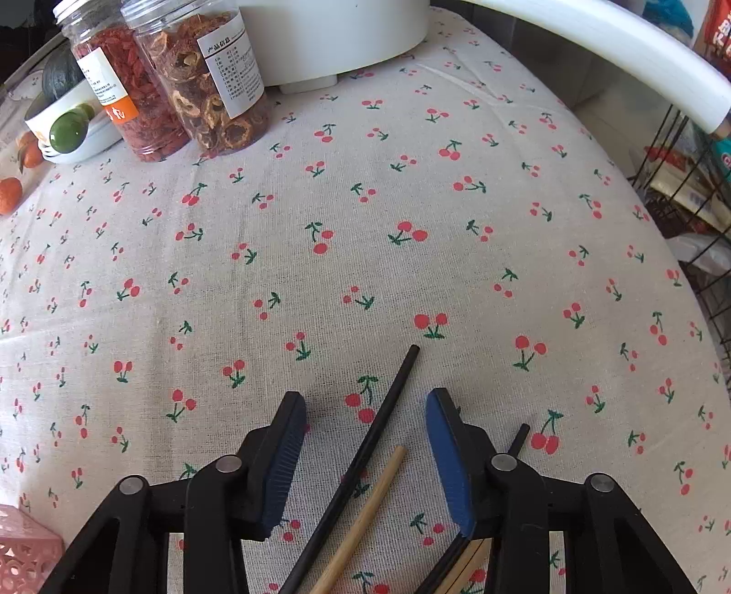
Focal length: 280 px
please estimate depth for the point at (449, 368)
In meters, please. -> about 0.129 m
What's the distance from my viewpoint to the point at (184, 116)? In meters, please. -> about 0.158 m
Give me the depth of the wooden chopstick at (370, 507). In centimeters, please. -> about 10.7 cm
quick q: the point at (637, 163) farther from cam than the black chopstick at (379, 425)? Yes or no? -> yes
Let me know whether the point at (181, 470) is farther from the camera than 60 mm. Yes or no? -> yes
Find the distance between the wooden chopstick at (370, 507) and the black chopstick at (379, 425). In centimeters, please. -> about 3.2 cm
